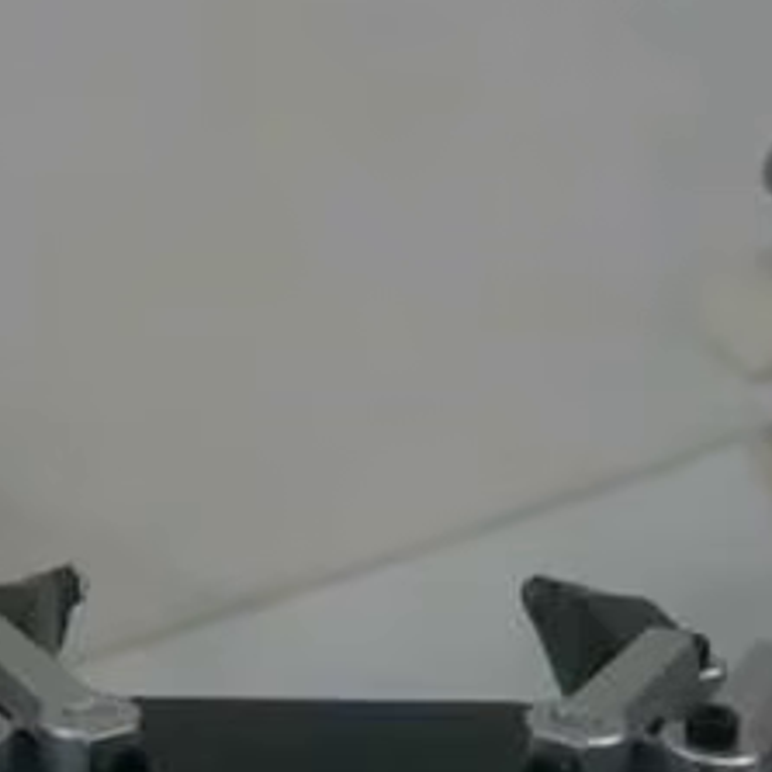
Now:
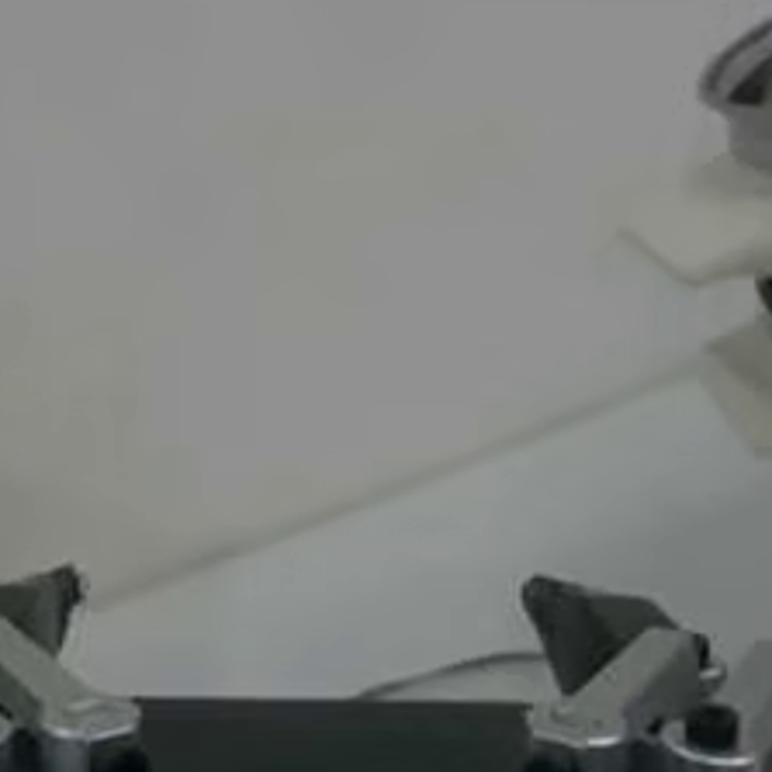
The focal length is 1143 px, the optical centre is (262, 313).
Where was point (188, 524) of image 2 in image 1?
[216, 572]
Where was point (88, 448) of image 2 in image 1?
[119, 491]
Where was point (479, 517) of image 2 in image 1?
[511, 583]
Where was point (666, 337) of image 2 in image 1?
[706, 409]
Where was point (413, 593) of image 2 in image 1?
[442, 658]
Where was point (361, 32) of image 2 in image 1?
[413, 91]
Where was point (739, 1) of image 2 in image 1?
out of view
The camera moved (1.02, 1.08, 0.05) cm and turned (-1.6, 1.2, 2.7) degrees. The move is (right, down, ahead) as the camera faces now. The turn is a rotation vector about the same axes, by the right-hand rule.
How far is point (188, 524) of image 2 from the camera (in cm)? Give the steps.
In image 1: (216, 572)
Lens distortion: small
Without the rotation = (216, 572) rotated by (1.6, -1.2, -2.7) degrees = (204, 541)
Disparity in y = 541 - 524 = 17 px
Pixels from centre = 541 - 313 = 228 px
Depth = (focal length × move down - pixels from centre × move ahead) / disparity = (1143 × 1.08 - 228 × 0.05) / 17 = (1234.44 - 11.4) / 17 = 1223.04 / 17 = 71.9 cm
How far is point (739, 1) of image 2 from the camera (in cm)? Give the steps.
In image 1: out of view, so can't triangulate
Estimated depth ≈ 62.1 cm
